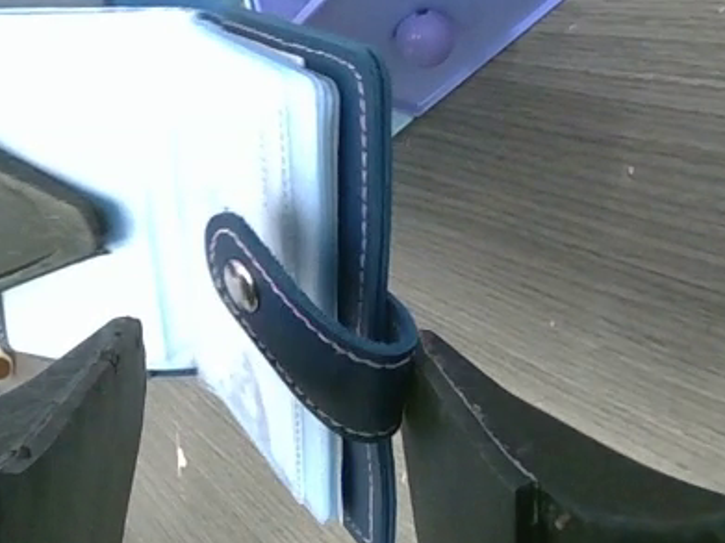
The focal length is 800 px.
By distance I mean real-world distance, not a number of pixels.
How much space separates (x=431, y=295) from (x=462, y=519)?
0.205 meters

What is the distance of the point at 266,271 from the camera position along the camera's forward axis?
12.6 centimetres

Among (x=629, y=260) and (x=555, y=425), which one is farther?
(x=629, y=260)

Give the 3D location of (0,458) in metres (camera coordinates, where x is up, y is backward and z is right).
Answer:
(-0.019, -0.079, -0.037)

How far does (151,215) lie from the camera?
0.194m

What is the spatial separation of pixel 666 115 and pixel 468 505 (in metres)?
0.178

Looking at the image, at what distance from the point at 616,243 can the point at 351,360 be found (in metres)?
0.150

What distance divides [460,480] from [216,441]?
1.049 ft

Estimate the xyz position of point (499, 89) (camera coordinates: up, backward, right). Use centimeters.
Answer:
(6.4, -28.7, 4.8)

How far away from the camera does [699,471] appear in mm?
223

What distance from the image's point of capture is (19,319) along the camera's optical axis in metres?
0.225

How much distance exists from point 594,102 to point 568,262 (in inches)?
1.99

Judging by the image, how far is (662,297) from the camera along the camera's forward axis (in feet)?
0.773

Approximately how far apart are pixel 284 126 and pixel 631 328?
0.146 meters

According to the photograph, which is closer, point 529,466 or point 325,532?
point 529,466

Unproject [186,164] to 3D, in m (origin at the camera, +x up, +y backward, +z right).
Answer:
(0.024, -0.179, -0.040)

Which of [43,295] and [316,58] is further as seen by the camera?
[43,295]

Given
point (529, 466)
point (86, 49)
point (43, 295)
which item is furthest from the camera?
point (43, 295)

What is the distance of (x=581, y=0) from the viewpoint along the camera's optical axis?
265 millimetres

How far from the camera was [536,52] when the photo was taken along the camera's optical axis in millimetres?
275

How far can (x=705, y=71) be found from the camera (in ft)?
0.761

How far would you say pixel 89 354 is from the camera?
120 millimetres

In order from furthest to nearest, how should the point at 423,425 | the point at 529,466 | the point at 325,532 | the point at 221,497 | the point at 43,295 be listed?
the point at 221,497, the point at 325,532, the point at 43,295, the point at 423,425, the point at 529,466
